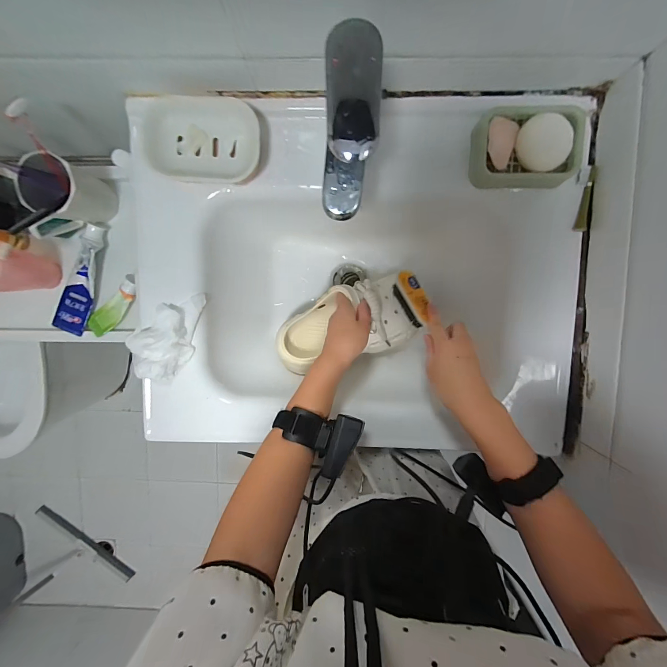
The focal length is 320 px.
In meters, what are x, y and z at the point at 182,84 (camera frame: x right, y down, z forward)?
(-0.226, -0.374, 0.485)

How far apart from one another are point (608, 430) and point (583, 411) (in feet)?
0.136

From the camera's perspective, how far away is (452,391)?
1.177 ft

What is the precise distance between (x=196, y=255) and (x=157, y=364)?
0.534 feet

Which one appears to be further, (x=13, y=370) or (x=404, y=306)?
(x=13, y=370)

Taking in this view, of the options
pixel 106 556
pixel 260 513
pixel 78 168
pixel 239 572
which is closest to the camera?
pixel 239 572

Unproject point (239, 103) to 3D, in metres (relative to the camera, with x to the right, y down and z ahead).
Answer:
(-0.114, -0.278, 0.391)

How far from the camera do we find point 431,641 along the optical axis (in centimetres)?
20.6

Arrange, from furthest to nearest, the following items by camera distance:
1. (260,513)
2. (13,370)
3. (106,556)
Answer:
(106,556)
(13,370)
(260,513)

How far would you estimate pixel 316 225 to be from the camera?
0.549m

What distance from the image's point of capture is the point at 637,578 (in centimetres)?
34.6

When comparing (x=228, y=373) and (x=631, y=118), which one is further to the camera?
(x=228, y=373)

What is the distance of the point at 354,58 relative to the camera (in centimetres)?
24.9

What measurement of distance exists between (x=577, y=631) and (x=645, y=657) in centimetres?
9.8

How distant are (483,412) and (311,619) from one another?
9.75 inches

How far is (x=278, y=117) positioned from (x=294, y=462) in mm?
441

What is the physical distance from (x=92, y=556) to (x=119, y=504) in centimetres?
20.6

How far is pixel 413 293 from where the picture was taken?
0.451 m

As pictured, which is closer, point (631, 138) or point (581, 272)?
point (631, 138)

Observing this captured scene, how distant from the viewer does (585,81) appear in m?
0.389

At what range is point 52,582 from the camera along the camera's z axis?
1.240 m

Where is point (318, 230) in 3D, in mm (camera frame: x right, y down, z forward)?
(-25, -176, 553)

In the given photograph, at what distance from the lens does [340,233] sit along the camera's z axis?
559 mm
